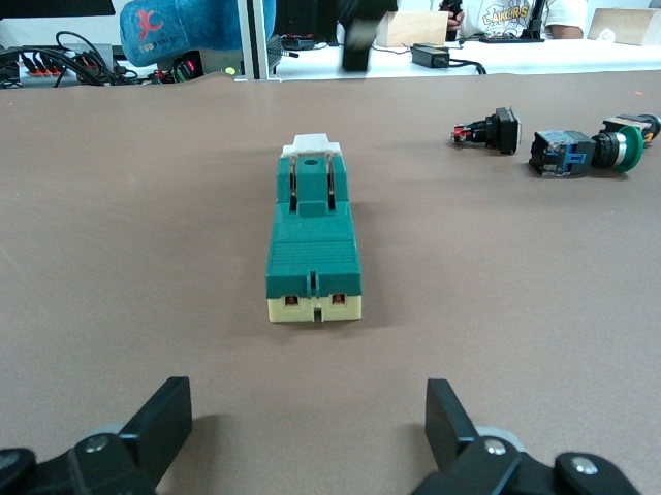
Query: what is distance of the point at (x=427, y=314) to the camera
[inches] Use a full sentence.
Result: In camera coordinates, the point at (x=427, y=314) has a depth of 7.7 inches.
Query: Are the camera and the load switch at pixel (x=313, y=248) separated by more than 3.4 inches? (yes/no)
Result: Yes.
